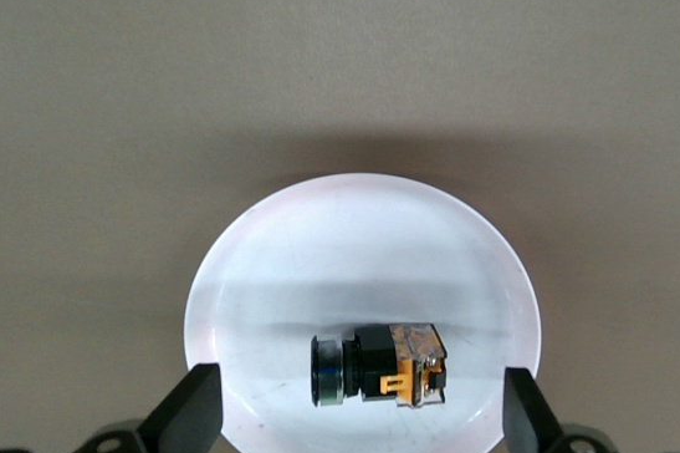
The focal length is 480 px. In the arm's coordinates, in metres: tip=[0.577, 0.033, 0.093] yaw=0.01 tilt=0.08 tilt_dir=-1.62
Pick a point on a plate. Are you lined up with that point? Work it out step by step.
Plate: at (338, 252)
Going straight down, the gripper lands at: (377, 278)
Offset right in the picture: about -0.020 m
Offset up in the picture: about 0.016 m
Picture right, in the arm's axes = (cos(yaw), sin(yaw)) = (cos(0.01), sin(0.01)) = (1.000, 0.010)
Picture up, in the arm's axes = (-sin(yaw), cos(yaw)) = (-0.010, 1.000)
Move = offset right * picture right + offset up * picture up = -0.020 * (1.000, 0.010) + 0.016 * (-0.010, 1.000) = (-0.020, 0.016) m
New position = tip + move = (0.577, 0.033) + (-0.020, 0.016) = (0.557, 0.049) m
Distance to move = sqrt((-0.020)^2 + 0.016^2) = 0.026 m
Lined up (within 0.02 m)? 0.026 >= 0.02, so no
